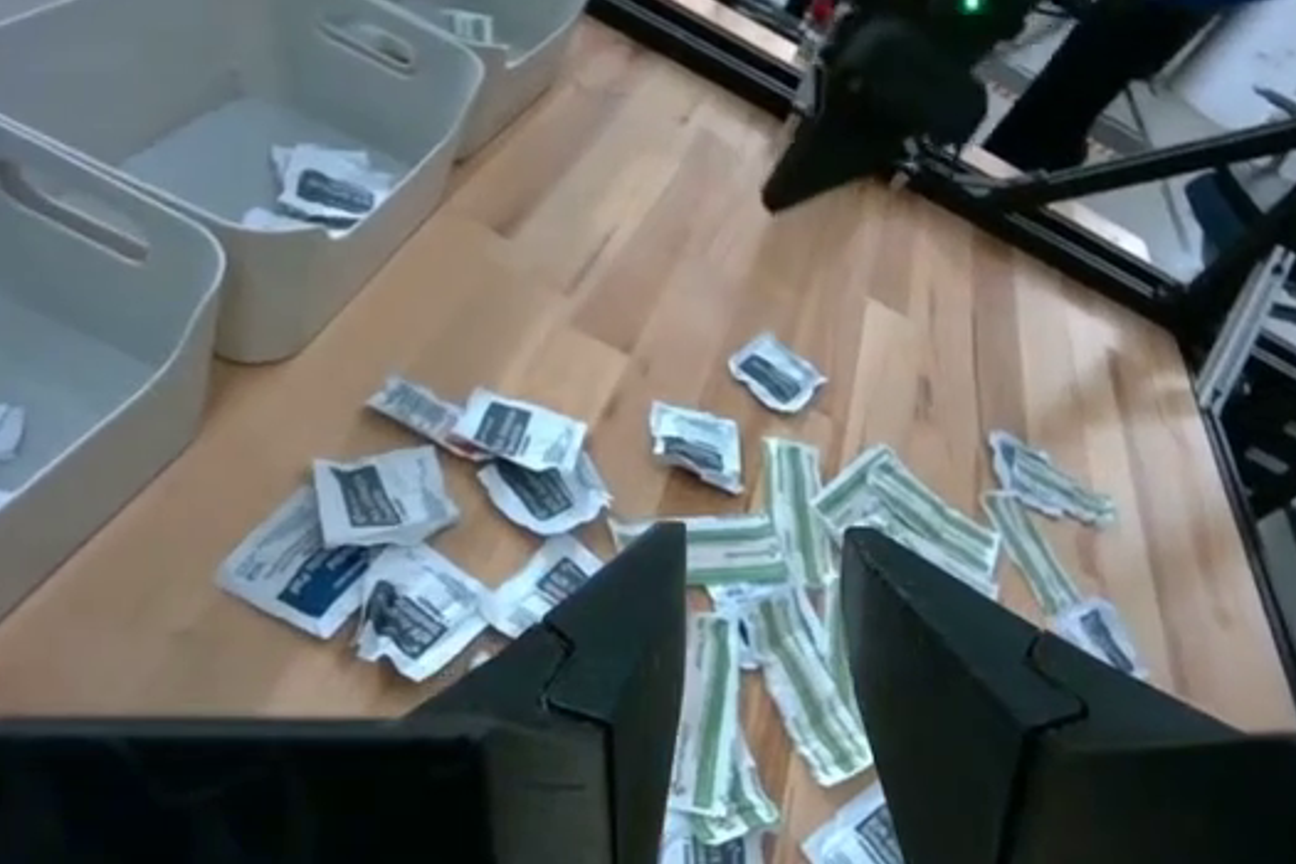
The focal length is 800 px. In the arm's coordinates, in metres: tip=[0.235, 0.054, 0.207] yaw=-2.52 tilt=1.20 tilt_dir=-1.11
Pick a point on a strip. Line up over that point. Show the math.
Strip: at (1028, 549)
Going straight down, the gripper lands: below the image
Error right in the image: about 0.269 m
Error up in the image: about 0.228 m
Image right, in the arm's axes = (cos(yaw), sin(yaw)) = (cos(-2.52), sin(-2.52)) = (-0.813, -0.582)
Image up, in the arm's axes = (-sin(yaw), cos(yaw)) = (0.582, -0.813)
Move = error right * image right + error up * image up = 0.269 * (-0.813, -0.582) + 0.228 * (0.582, -0.813) = (-0.086, -0.342) m
Target = tip + move = (0.235, 0.054) + (-0.086, -0.342) = (0.149, -0.288) m
Length of the move = sqrt((-0.086)^2 + (-0.342)^2) = 0.353 m
Lined up before the move (within 0.02 m)? 0.353 >= 0.02, so no
